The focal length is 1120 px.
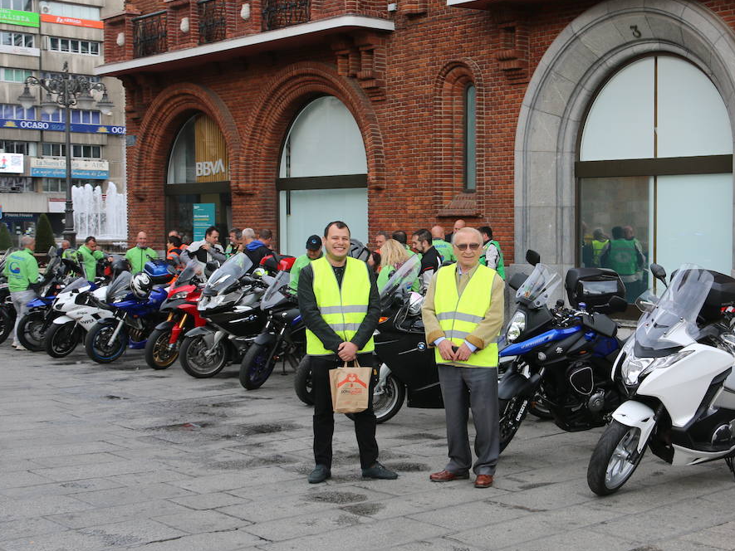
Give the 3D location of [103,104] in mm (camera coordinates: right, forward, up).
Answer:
(-7111, 30814, 4606)

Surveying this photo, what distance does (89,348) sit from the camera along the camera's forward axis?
563 inches

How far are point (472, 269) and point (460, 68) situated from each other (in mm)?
10526

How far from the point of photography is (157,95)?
24.0 m

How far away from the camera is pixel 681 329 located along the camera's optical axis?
22.7ft

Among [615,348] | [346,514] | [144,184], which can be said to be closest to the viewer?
[346,514]

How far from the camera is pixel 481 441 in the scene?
728 cm

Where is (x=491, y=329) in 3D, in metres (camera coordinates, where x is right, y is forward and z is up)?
(0.79, 7.10, -0.35)

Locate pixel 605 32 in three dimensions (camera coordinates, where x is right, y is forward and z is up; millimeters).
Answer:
(3234, 15086, 3311)

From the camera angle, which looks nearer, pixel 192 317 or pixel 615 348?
pixel 615 348

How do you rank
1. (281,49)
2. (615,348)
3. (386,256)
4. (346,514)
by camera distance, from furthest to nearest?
(281,49) > (386,256) > (615,348) > (346,514)

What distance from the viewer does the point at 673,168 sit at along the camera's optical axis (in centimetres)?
1465

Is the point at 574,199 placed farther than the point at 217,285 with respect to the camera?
Yes

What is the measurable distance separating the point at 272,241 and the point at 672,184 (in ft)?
28.2

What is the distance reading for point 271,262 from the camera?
1333cm

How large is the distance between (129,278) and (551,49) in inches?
261

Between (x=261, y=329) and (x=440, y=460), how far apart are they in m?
4.76

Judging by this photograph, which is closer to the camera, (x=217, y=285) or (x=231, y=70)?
(x=217, y=285)

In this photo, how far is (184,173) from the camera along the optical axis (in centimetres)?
2452

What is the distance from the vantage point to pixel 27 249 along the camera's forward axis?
55.0 feet

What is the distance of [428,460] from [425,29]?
10.9 metres

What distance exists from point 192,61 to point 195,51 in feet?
2.37

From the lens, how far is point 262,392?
11744mm
